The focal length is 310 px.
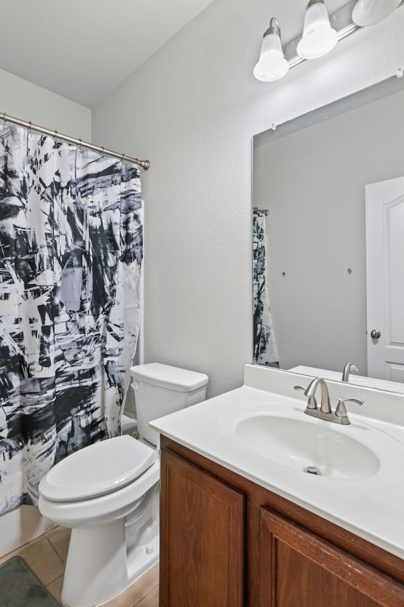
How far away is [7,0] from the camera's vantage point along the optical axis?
1.44 m

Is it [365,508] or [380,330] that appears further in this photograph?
[380,330]

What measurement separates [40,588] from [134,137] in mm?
2323

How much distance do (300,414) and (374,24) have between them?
1287 mm

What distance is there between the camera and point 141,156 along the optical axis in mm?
1903

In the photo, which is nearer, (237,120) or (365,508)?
(365,508)

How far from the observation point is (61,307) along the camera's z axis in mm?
1588

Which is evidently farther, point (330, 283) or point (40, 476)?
point (40, 476)

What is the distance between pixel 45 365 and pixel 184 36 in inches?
71.2

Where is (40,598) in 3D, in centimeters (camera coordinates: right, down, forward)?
(-63, 115, 121)

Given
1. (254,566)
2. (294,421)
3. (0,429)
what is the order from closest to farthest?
(254,566) < (294,421) < (0,429)

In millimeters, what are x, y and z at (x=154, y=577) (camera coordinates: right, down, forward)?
(-200, 1163, 1308)

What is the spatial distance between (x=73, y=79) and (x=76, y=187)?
900mm

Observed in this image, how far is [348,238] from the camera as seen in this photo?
109cm

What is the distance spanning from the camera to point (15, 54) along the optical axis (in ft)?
5.79

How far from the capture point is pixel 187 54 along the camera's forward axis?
1.59 metres

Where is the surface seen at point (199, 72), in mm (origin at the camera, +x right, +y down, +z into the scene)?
(-11, -1145, 1530)

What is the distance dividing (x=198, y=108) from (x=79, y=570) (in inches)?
81.9

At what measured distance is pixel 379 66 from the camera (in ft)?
3.27

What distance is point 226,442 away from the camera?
0.85 m

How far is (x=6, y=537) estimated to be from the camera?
1429 millimetres

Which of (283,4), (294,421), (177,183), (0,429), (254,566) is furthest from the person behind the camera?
(177,183)

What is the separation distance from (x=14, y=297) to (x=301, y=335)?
1.29 metres
